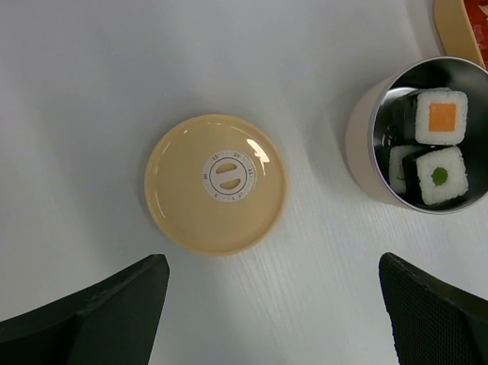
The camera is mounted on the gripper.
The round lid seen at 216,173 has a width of 11.4 cm.
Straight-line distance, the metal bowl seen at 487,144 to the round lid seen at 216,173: 21.9 cm.
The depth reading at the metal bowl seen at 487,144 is 29.1 cm.
